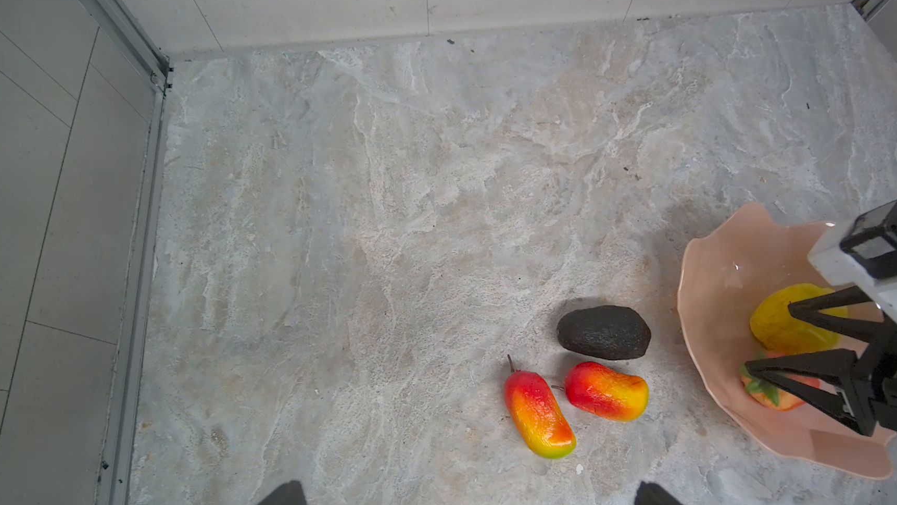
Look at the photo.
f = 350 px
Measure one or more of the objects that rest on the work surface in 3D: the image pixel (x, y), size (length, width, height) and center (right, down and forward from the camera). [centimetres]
- red yellow mango: [593, 388], [7.5, 4.2, 3.2], [15.3, 13.2, 32.6] cm
- dark avocado: [608, 332], [9.0, 4.7, 3.3], [15.7, 8.0, 35.1] cm

